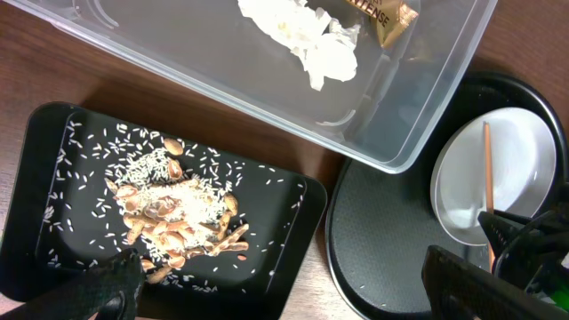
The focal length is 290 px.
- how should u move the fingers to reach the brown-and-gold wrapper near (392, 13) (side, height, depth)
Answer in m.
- 0.105 m to the right / 0.078 m up / 0.244 m forward
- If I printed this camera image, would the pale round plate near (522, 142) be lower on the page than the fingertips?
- no
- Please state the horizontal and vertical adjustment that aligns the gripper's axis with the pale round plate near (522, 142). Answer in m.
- 0.320 m to the right / 0.076 m down
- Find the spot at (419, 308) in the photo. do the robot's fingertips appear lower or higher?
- higher
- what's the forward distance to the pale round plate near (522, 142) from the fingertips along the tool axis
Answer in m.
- 0.286 m
